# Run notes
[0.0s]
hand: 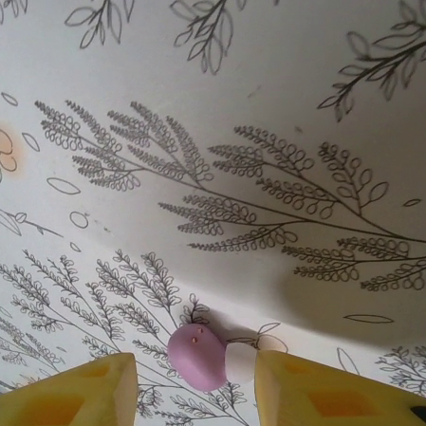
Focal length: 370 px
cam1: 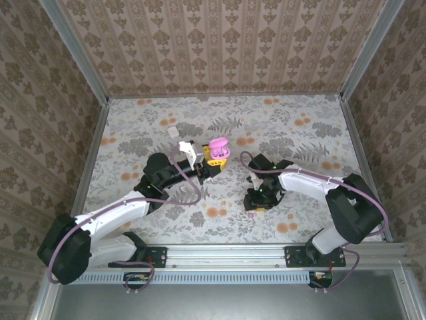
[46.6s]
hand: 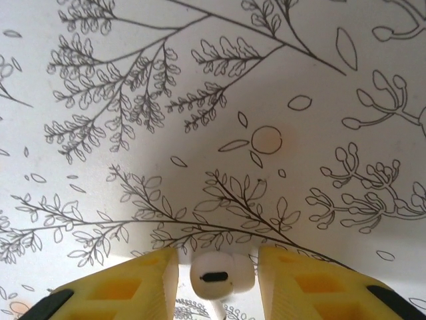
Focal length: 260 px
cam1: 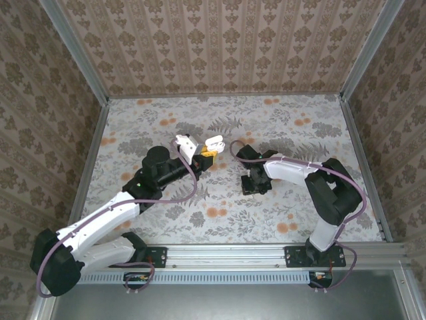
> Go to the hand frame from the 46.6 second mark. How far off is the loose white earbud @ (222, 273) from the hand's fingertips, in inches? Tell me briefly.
I estimate 0.3 inches.
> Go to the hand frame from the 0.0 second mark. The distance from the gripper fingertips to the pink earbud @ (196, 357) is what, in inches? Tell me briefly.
About 0.5 inches.
